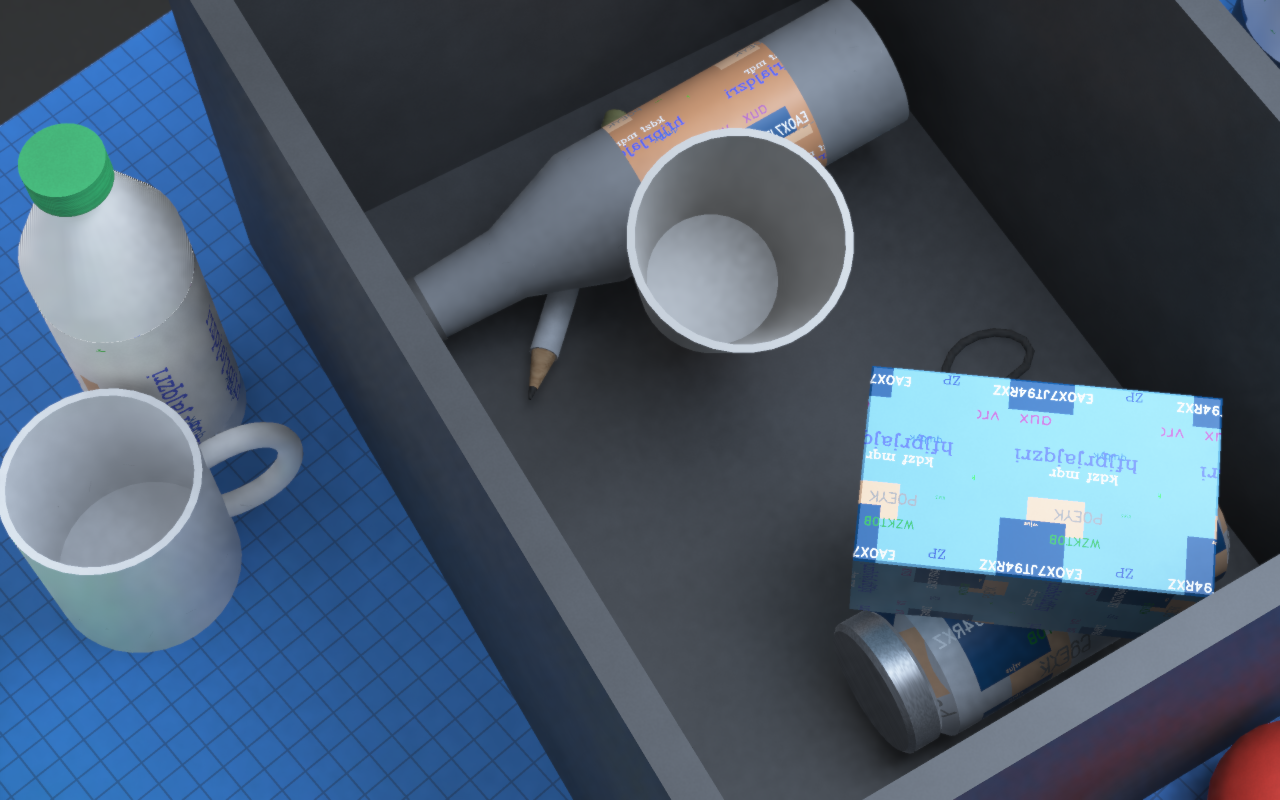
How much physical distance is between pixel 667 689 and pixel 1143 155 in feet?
0.901

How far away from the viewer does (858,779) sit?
814 mm

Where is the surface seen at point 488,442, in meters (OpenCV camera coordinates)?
(-0.046, 0.013, 0.639)

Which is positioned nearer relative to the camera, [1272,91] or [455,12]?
[1272,91]

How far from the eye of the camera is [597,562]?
33.65 inches

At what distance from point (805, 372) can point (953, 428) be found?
171mm

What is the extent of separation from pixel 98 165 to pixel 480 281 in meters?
0.189

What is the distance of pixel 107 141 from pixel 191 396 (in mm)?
177

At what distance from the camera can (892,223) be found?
0.925 metres

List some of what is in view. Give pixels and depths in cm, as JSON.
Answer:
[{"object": "bottle", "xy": [596, 179], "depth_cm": 85.4}, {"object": "mug", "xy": [124, 501], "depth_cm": 86.7}]

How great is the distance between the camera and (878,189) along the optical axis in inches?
36.73

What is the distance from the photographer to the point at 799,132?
33.91 inches

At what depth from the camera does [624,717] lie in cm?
60.0

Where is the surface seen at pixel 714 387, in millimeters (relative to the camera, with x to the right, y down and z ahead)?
(32, -5, 890)

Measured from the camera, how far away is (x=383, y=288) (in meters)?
0.663

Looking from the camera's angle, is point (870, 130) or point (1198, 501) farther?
point (870, 130)

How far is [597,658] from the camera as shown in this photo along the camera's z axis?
60.8 cm

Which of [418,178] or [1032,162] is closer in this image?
[1032,162]
